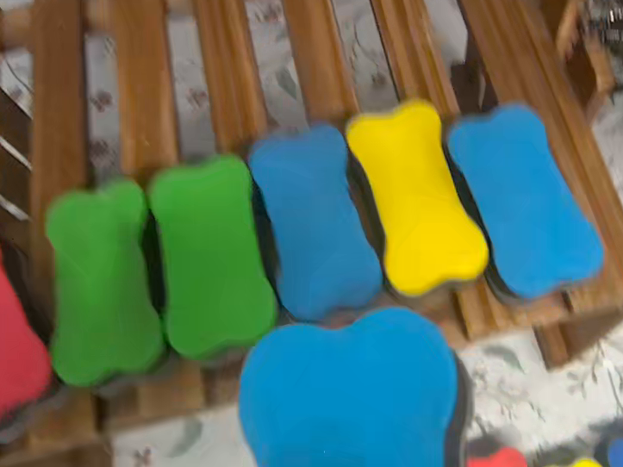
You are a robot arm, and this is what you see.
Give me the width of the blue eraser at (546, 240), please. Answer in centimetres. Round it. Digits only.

4

